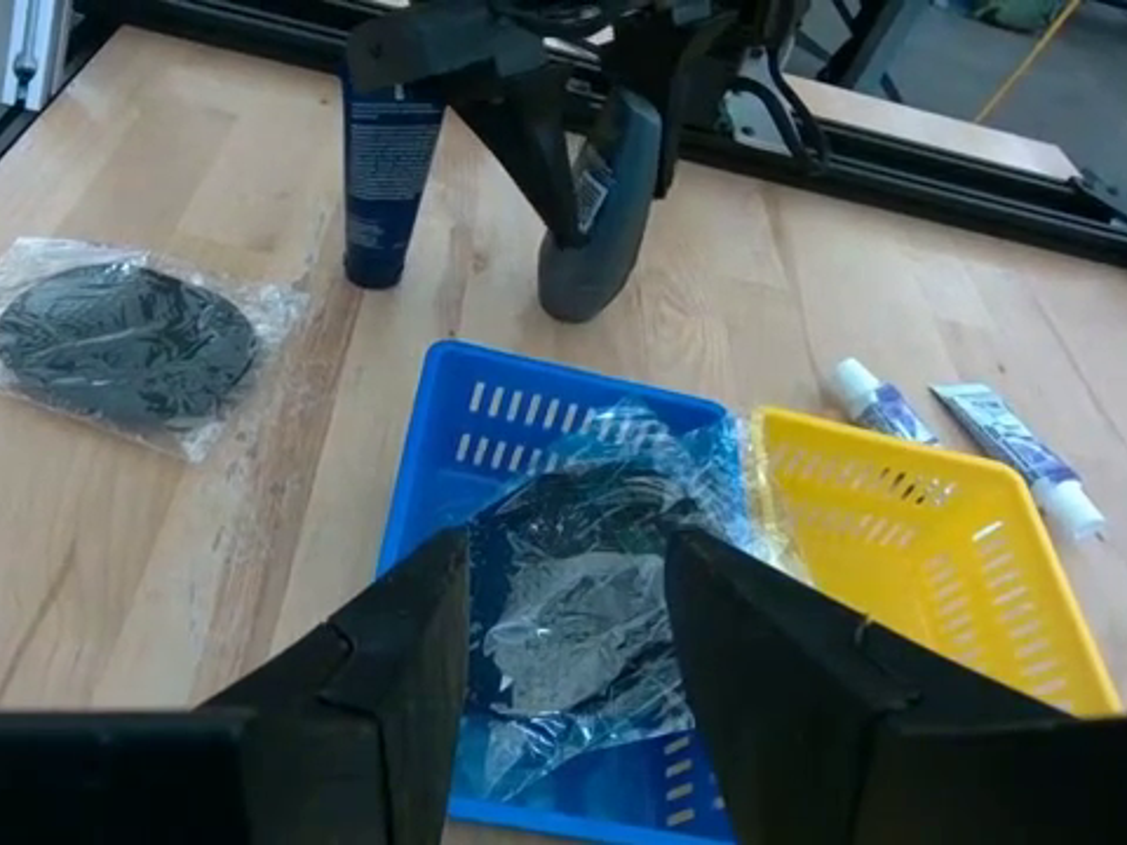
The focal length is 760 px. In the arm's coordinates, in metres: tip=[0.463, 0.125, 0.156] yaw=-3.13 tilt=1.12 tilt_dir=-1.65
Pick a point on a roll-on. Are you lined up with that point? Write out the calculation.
Roll-on: at (585, 238)
Going straight down, the gripper lands at: (433, 844)
Offset right in the image ≈ 0.046 m
Offset up in the image ≈ 0.221 m
Image right, in the arm's axes = (cos(yaw), sin(yaw)) = (cos(-3.13), sin(-3.13)) = (-1.000, -0.012)
Image up, in the arm's axes = (-sin(yaw), cos(yaw)) = (0.012, -1.000)
Move = offset right × image right + offset up × image up = 0.046 × (-1.000, -0.012) + 0.221 × (0.012, -1.000) = (-0.043, -0.222) m
Target = tip + move = (0.463, 0.125) + (-0.043, -0.222) = (0.420, -0.097) m
Distance to move = √((-0.043)² + (-0.222)²) = 0.226 m
Lined up (within 0.02 m)? 0.226 ≥ 0.02, so no
